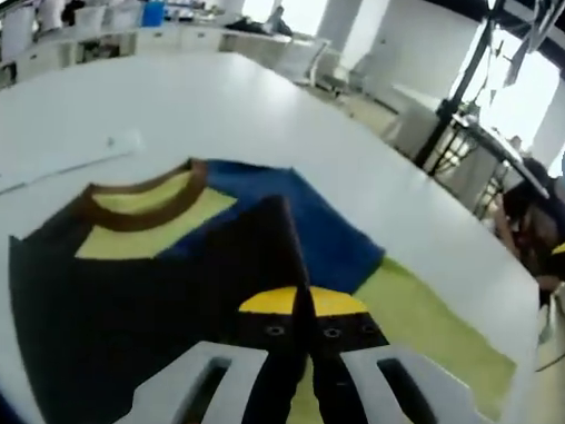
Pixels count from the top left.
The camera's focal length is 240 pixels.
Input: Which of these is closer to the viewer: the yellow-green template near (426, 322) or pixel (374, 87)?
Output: The yellow-green template near (426, 322)
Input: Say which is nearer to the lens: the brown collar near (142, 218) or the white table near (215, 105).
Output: The brown collar
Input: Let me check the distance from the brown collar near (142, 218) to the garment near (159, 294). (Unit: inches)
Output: About 2.7 inches
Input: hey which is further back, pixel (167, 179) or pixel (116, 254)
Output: Pixel (167, 179)
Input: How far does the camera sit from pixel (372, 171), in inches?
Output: About 13.4 inches
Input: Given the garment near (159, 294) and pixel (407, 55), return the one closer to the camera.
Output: The garment near (159, 294)
